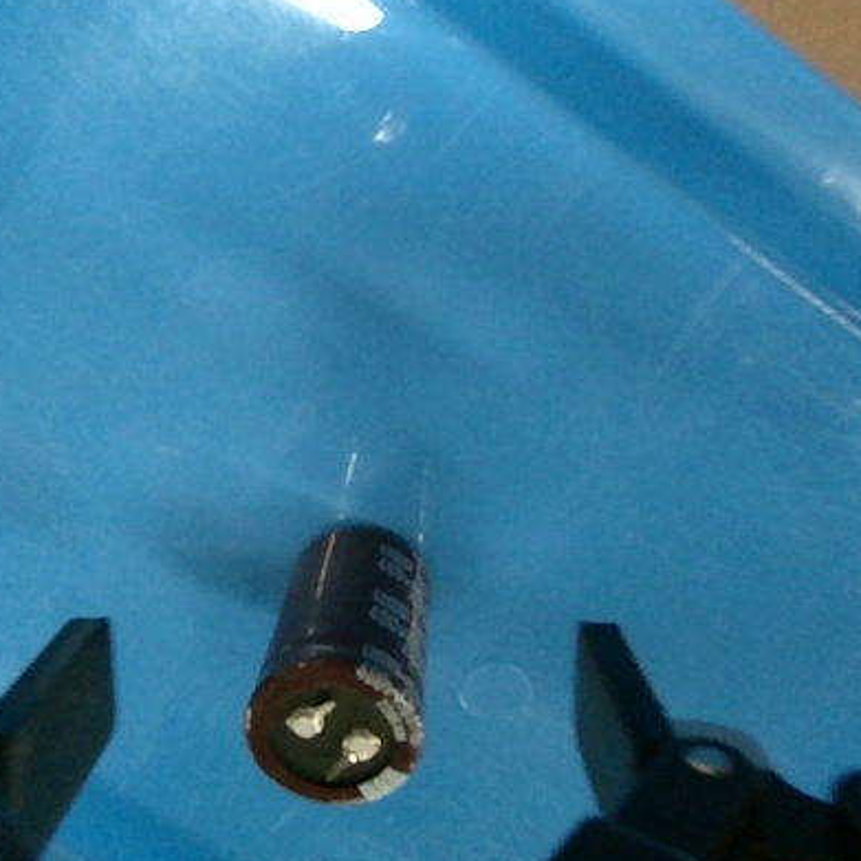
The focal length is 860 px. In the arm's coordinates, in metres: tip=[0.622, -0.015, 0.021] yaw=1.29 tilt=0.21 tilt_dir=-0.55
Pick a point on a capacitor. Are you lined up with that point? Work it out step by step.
Capacitor: pixel (349, 652)
Spot straight below the gripper: (343, 675)
Error right in the picture ≈ 0.004 m
Error up in the picture ≈ 0.017 m
Picture right, in the arm's axes = (cos(yaw), sin(yaw)) = (cos(1.29), sin(1.29)) = (0.277, 0.961)
Picture up, in the arm's axes = (-sin(yaw), cos(yaw)) = (-0.961, 0.277)
Move = error right × picture right + error up × picture up = 0.004 × (0.277, 0.961) + 0.017 × (-0.961, 0.277) = (-0.015, 0.009) m
Goal = tip + move = (0.622, -0.015) + (-0.015, 0.009) = (0.607, -0.006) m
Length of the move = √((-0.015)² + 0.009²) = 0.017 m
Lined up (within 0.02 m)? 0.017 < 0.02, so yes
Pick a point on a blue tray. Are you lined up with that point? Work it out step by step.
Blue tray: pixel (349, 146)
Spot straight below the gripper: (343, 675)
Error right in the picture ≈ 0.002 m
Error up in the picture ≈ 0.097 m
Picture right, in the arm's axes = (cos(yaw), sin(yaw)) = (cos(1.29), sin(1.29)) = (0.277, 0.961)
Picture up, in the arm's axes = (-sin(yaw), cos(yaw)) = (-0.961, 0.277)
Move = error right × picture right + error up × picture up = 0.002 × (0.277, 0.961) + 0.097 × (-0.961, 0.277) = (-0.093, 0.029) m
Goal = tip + move = (0.622, -0.015) + (-0.093, 0.029) = (0.529, 0.014) m
Length of the move = √((-0.093)² + 0.029²) = 0.097 m
Lined up (within 0.02 m)? 0.097 ≥ 0.02, so no
